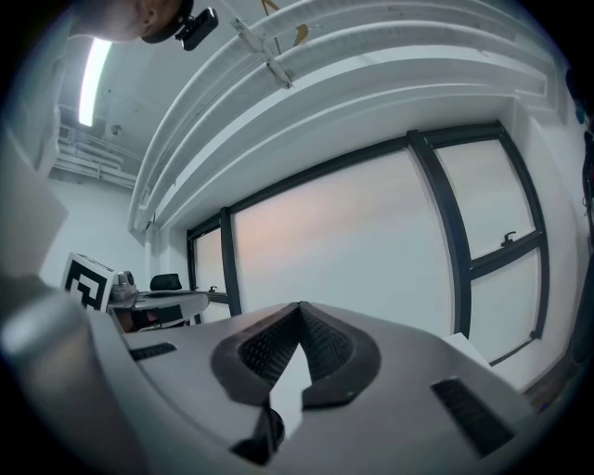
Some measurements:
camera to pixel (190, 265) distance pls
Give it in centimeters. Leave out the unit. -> 165.1
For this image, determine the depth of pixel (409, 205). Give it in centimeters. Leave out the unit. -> 71.5
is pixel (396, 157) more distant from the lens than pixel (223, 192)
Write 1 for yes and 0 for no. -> 0
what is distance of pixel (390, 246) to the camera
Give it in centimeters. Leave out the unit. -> 75.2
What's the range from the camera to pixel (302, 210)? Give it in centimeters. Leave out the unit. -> 105.2
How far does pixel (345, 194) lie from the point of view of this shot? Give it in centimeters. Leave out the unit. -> 91.4
